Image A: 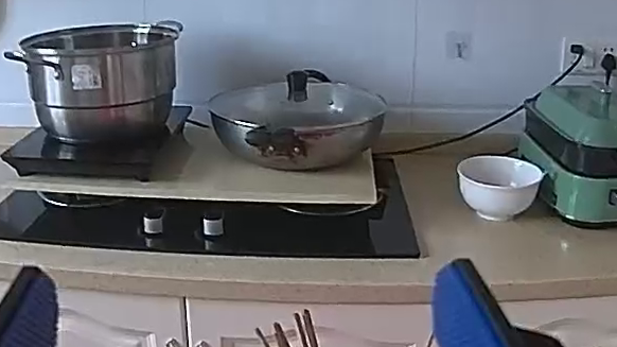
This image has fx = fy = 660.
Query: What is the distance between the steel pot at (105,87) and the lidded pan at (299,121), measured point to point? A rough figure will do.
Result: It comes to 0.34 metres.
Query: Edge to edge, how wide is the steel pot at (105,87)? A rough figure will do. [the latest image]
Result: My estimate is 0.27 metres.
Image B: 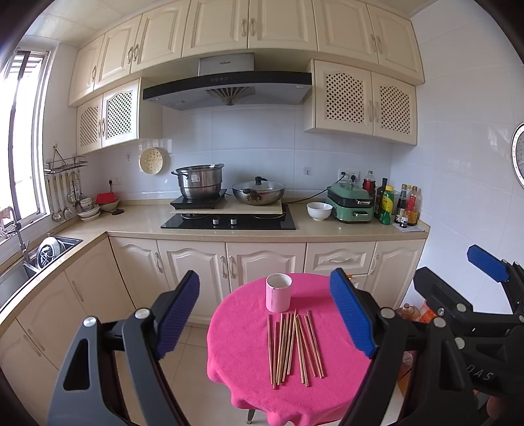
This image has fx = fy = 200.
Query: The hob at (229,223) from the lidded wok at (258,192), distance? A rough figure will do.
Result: Approximately 0.24 metres.
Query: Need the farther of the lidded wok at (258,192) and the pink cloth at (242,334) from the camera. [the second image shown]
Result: The farther one is the lidded wok.
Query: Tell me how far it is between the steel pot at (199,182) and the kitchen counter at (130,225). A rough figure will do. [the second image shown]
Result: About 0.55 metres apart.
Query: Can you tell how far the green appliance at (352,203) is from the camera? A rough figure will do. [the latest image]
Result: Roughly 1.06 metres.
